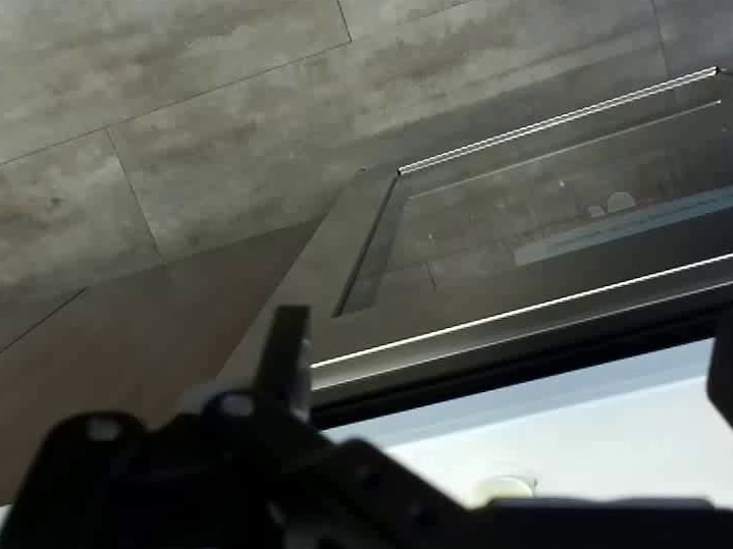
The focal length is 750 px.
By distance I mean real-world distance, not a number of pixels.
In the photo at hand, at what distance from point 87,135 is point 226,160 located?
0.819ft

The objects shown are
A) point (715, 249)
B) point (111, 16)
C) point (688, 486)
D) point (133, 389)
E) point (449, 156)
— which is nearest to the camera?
point (688, 486)

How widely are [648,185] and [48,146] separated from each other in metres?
1.05

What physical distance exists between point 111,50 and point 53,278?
43.9 cm

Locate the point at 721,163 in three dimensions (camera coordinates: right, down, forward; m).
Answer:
(0.305, -0.096, 0.640)

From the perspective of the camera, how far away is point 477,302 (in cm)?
52.2

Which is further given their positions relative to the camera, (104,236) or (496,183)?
(104,236)

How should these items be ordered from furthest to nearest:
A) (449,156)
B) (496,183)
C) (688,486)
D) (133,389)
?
1. (449,156)
2. (496,183)
3. (133,389)
4. (688,486)

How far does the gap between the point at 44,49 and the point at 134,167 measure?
0.24 m

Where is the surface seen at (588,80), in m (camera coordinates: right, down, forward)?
(0.350, -0.306, 1.172)

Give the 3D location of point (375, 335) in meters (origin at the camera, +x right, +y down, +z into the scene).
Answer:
(0.006, 0.042, 0.514)

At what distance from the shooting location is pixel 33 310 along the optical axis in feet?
4.40

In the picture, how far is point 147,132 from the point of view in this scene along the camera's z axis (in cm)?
128.1

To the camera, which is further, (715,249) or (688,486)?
(715,249)

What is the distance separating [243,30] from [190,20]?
8.9cm

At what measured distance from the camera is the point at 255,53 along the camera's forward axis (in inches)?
47.87

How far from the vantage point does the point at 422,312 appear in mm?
534

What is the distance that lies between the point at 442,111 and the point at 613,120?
0.33 m

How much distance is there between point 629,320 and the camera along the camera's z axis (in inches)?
17.70

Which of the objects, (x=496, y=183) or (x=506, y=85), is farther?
(x=506, y=85)

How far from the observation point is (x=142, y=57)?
4.062 ft

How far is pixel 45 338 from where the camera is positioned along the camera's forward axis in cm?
105.7

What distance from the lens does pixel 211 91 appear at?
4.083 ft
